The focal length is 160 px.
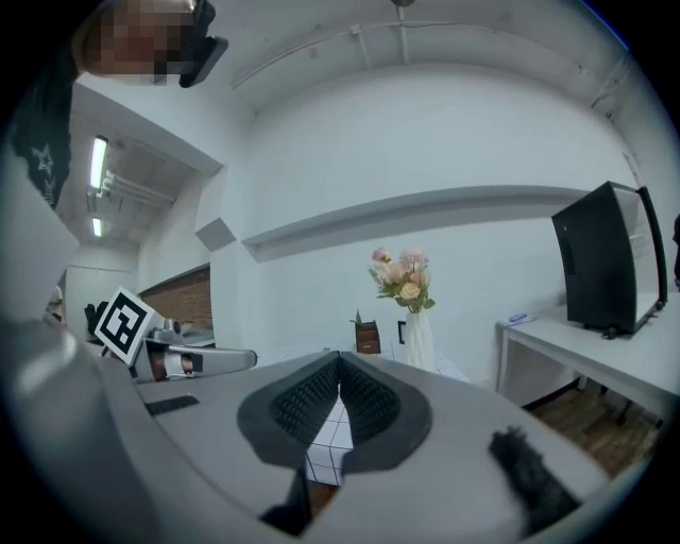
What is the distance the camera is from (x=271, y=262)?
1132mm

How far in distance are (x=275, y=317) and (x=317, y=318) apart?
33.7cm

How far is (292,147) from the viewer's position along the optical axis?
1007mm

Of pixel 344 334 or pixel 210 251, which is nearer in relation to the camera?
pixel 344 334

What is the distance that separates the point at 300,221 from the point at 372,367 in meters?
0.94

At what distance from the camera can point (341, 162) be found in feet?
2.84

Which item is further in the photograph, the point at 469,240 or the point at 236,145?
the point at 236,145

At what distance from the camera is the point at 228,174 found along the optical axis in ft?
3.20

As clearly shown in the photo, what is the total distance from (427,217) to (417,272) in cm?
67.4

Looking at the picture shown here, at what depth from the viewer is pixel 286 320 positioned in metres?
1.06

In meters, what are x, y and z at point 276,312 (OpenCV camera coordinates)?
(-0.473, 0.295, 1.087)

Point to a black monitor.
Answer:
(607,259)

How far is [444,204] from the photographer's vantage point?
809mm

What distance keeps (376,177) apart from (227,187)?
3.491ft

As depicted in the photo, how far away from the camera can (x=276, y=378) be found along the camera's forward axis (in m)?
0.07

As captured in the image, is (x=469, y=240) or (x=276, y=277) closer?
(x=469, y=240)

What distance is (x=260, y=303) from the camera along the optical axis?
113.7 centimetres

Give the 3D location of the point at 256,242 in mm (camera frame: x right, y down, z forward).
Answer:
(-658, -223, 1132)
